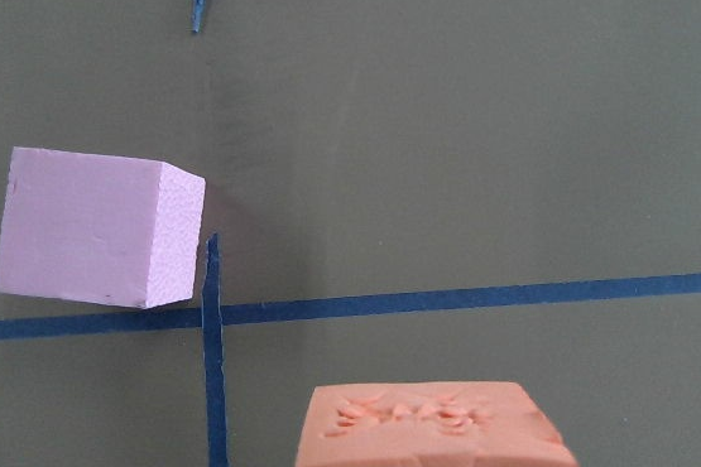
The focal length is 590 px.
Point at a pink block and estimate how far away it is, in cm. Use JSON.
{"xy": [95, 226], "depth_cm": 23.5}
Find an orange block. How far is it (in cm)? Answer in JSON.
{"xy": [436, 441], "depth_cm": 13.1}
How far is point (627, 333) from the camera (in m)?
0.292
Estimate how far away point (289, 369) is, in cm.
28.8
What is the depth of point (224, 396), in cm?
28.6
